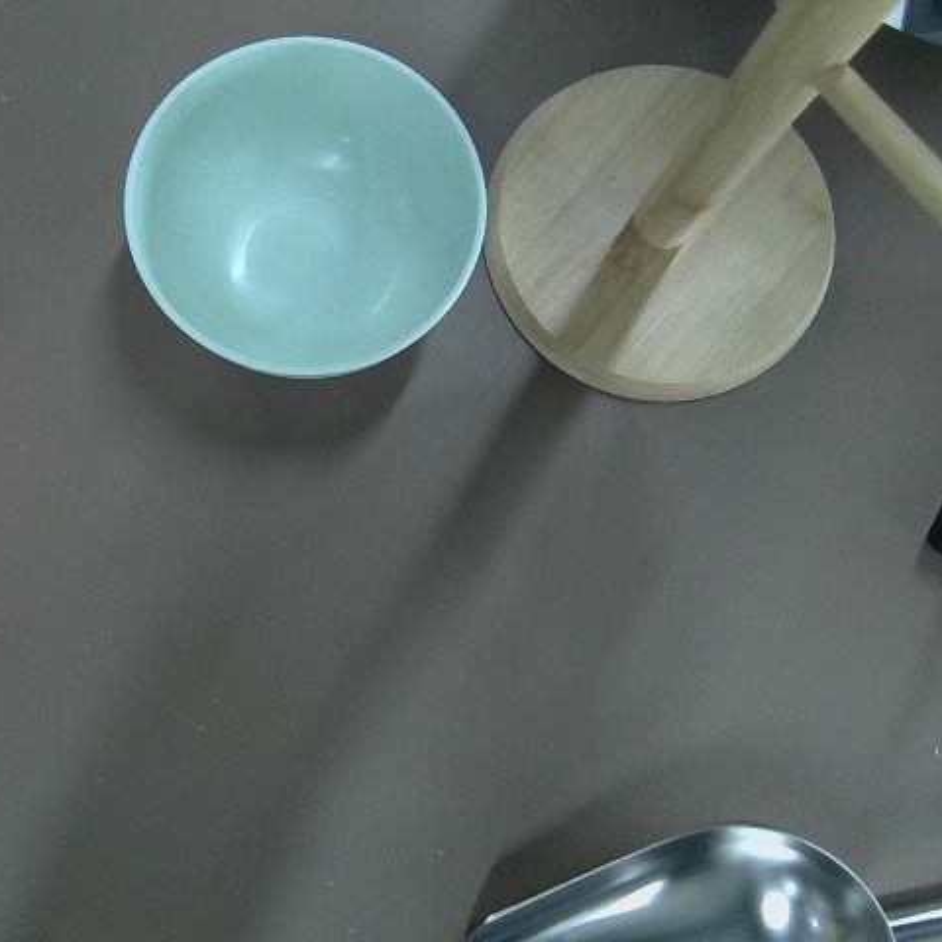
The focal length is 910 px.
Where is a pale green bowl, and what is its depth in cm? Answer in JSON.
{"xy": [303, 201], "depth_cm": 38.4}
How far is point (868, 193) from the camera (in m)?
0.403
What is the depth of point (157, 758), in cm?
35.8
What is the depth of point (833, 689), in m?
0.367
